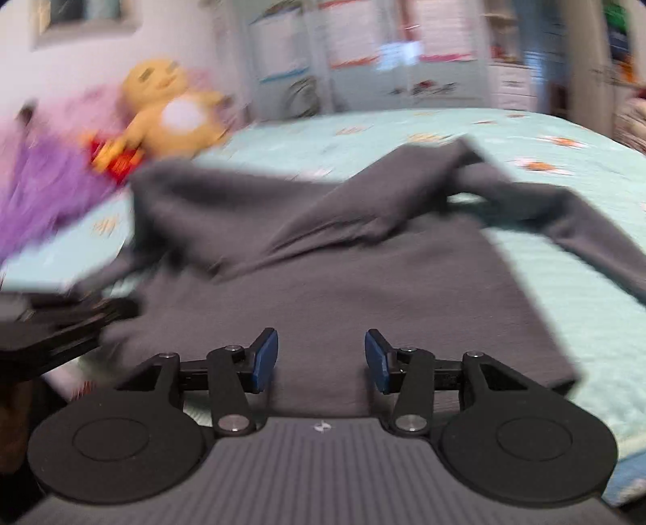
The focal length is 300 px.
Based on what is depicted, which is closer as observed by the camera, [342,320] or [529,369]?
[529,369]

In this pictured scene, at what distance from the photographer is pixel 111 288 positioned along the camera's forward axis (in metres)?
0.32

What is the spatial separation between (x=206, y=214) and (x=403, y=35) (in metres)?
2.37

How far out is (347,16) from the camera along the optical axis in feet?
5.89

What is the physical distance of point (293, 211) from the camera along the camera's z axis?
335mm

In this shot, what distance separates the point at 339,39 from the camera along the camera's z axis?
1.93 metres

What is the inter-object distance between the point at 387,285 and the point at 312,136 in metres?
0.90

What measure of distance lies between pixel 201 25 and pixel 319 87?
1.13 m

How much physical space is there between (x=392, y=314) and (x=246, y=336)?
104 mm

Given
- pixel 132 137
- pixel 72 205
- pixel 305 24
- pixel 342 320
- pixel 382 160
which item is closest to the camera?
pixel 342 320

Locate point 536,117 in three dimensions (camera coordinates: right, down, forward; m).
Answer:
(0.984, -0.683, 1.019)

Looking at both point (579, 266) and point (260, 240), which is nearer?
point (579, 266)

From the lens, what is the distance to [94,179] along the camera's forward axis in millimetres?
854

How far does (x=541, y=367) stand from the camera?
0.425ft

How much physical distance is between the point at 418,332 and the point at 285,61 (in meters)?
2.66

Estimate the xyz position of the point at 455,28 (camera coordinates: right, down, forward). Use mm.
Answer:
(998, -1803, 1607)

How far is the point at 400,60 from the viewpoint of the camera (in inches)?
75.27

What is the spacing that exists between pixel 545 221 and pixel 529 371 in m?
0.21

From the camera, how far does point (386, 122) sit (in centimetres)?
104.5

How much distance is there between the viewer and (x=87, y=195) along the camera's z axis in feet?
2.43

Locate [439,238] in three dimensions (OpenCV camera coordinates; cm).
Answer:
(10.6, -2.4, 26.4)

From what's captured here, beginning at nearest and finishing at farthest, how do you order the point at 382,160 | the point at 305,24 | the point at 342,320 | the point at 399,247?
1. the point at 342,320
2. the point at 399,247
3. the point at 382,160
4. the point at 305,24

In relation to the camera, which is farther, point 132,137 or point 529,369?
point 132,137
